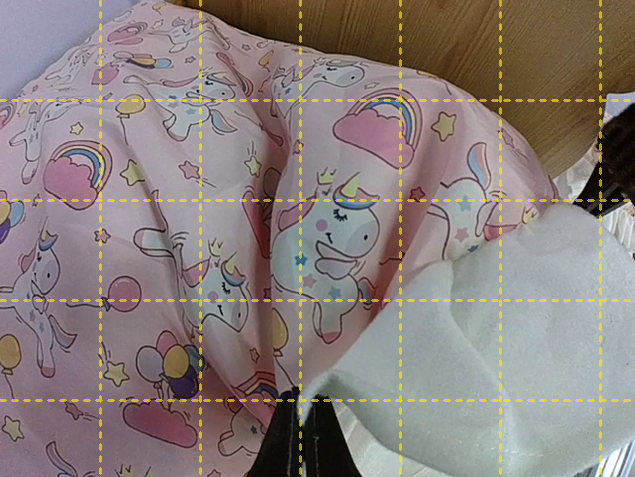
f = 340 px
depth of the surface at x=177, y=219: 132 millimetres
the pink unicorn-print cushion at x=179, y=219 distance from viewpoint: 132 millimetres
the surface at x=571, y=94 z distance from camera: 155 millimetres
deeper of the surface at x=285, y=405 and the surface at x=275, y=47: The surface at x=275, y=47
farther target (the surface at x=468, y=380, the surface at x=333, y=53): The surface at x=333, y=53
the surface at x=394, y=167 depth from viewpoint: 117 millimetres
